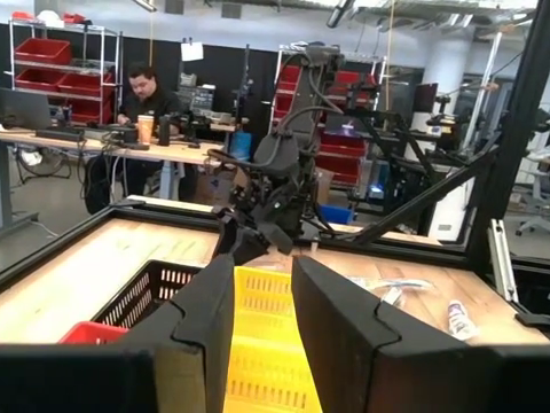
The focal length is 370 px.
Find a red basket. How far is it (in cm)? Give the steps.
Position in the image: (42, 51)
Endpoints: (16, 48), (70, 53)
Span in pixels = sqrt((70 - 16)^2 + (53 - 48)^2) = 54 px
Actual span: about 77.3 cm
Distance = focal length * actual span / span in pixels = 370 * 77.3 / 54 = 529.6 cm
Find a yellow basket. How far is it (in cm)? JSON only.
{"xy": [269, 386], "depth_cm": 33.3}
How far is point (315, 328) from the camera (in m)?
0.084
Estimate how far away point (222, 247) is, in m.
0.617
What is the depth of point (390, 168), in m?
3.405
